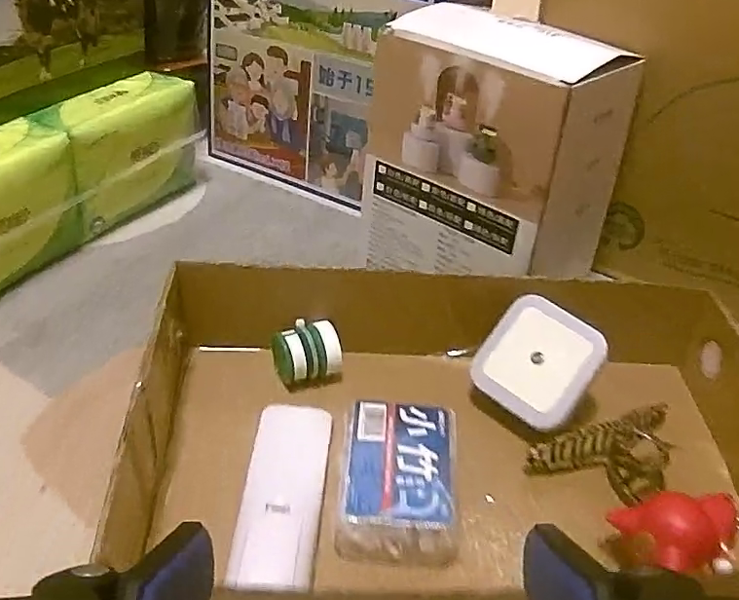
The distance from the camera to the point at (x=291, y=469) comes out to 35 centimeters.
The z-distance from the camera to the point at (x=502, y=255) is 44 centimeters.
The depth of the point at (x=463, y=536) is 34 centimeters.
